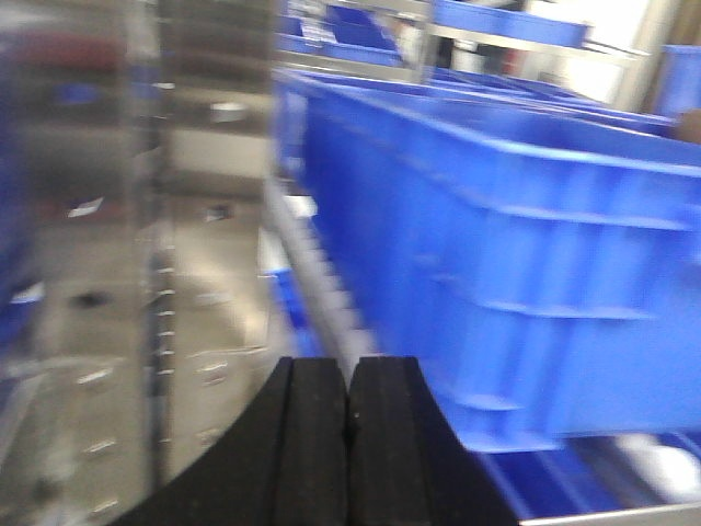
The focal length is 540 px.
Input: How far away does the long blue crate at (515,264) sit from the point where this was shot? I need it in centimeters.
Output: 27.8cm
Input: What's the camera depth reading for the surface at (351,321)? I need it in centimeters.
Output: 43.4cm
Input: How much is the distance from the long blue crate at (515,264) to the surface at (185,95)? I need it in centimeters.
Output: 18.0cm
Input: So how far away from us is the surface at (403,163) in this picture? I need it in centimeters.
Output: 36.5cm
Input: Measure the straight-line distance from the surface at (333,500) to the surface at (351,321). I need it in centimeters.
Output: 36.2cm
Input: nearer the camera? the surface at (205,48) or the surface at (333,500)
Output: the surface at (333,500)
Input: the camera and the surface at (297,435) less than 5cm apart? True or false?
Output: false
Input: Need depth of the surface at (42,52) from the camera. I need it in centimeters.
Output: 21.0cm
